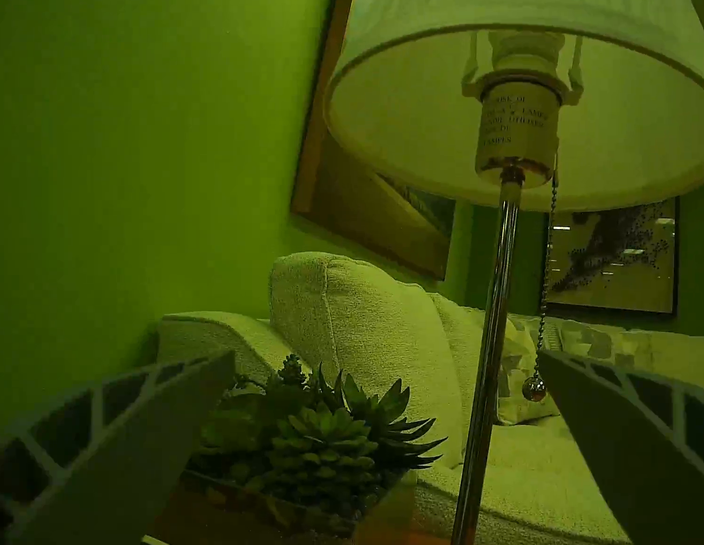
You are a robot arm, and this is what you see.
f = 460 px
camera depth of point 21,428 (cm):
6.8
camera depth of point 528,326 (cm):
191.9
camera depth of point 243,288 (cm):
96.2
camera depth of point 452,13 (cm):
15.4
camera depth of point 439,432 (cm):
93.1
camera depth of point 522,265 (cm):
281.1
